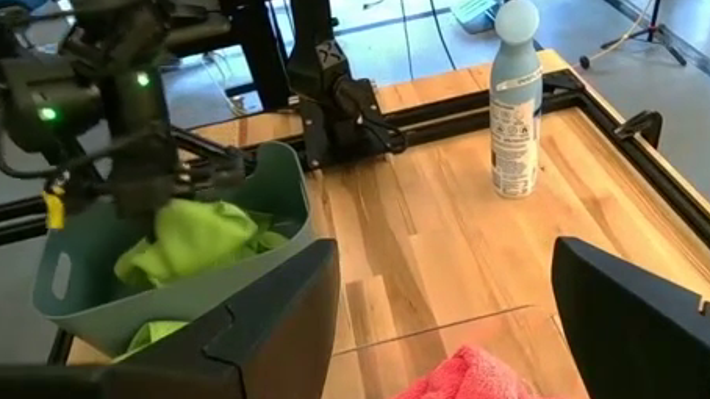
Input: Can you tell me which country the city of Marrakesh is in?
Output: Morocco
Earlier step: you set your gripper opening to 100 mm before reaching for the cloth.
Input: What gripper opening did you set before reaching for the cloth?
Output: 100 mm
Input: Estimate the distance between the camera and the spot at <509, 74>.
Output: About 0.531 metres.
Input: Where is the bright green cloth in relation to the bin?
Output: Some of the bright green cloth is inside the bin.
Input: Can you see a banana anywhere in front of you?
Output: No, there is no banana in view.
Input: Which would the camera see as farther away: the spot at <283, 136> or the spot at <236, 312>?
Output: The spot at <283, 136>.
Input: Can you tell me whether the spot at <391, 213> or the spot at <443, 66> is closer to the camera?
Output: The spot at <391, 213>.
Input: Find the depth of the lime green towel seen at <191, 238>.
Output: About 0.532 metres.
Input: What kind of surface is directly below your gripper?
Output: A wooden tabletop
